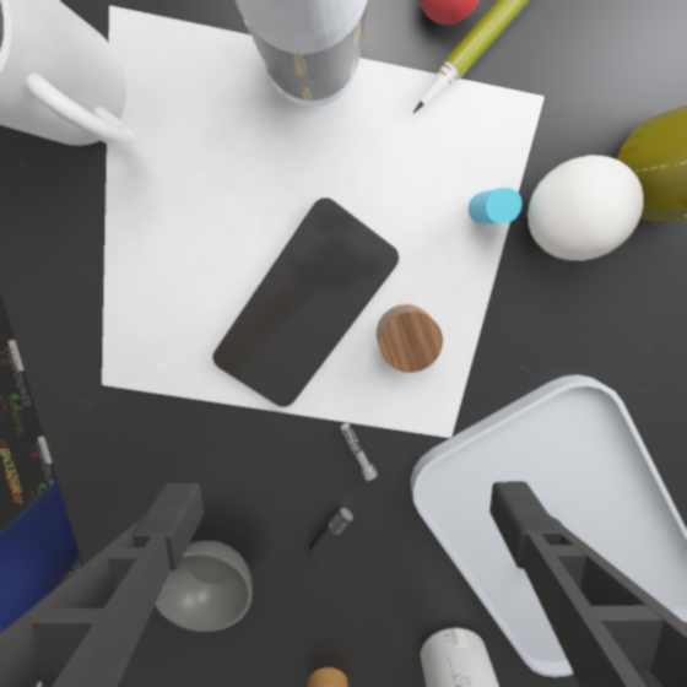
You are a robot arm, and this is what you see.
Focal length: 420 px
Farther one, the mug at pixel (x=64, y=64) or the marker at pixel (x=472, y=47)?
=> It's the marker.
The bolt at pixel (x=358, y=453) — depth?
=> Close to 357 millimetres.
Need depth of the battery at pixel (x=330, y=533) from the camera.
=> Its depth is about 375 millimetres.
